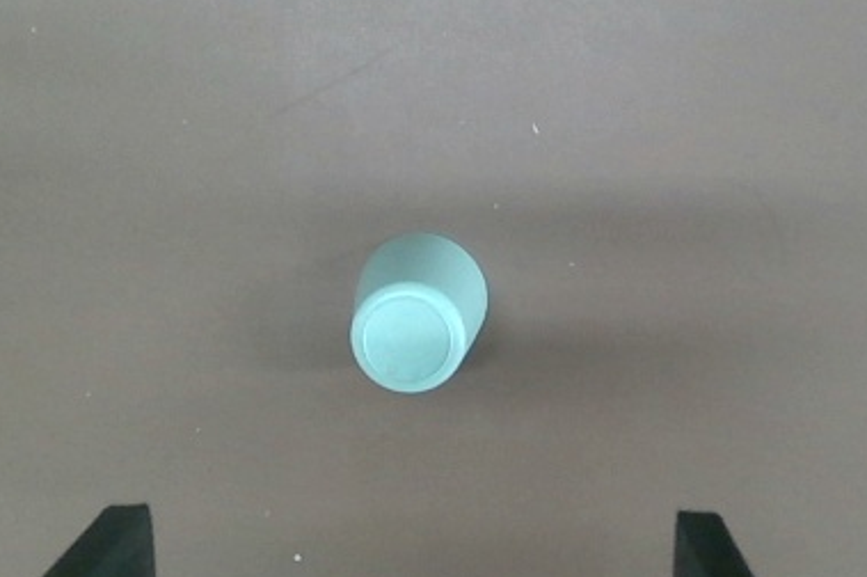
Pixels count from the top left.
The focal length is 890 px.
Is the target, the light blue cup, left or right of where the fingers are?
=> Looks like left.
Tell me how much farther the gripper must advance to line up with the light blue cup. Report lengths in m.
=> 0.267 m along the approach axis.
